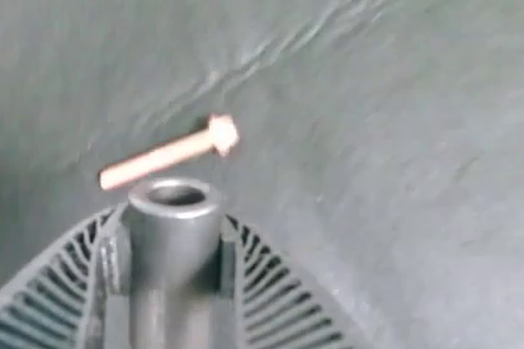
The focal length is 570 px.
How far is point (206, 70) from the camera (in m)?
0.314
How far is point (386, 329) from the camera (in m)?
0.282
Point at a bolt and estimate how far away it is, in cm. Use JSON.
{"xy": [218, 136], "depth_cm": 30.2}
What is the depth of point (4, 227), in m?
0.319
